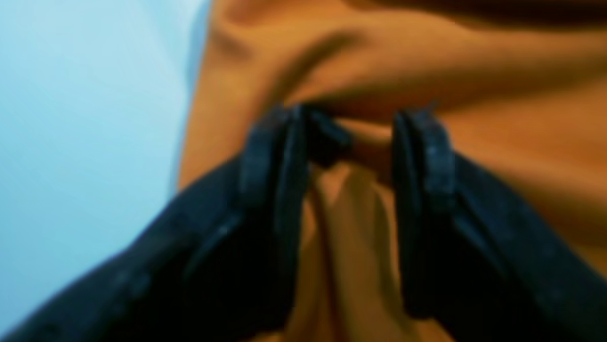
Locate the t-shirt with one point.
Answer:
(572,75)

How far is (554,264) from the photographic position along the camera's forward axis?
6.3 cm

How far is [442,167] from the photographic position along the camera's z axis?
0.263 feet

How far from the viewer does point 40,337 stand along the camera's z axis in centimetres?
6.0

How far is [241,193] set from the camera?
0.082 metres
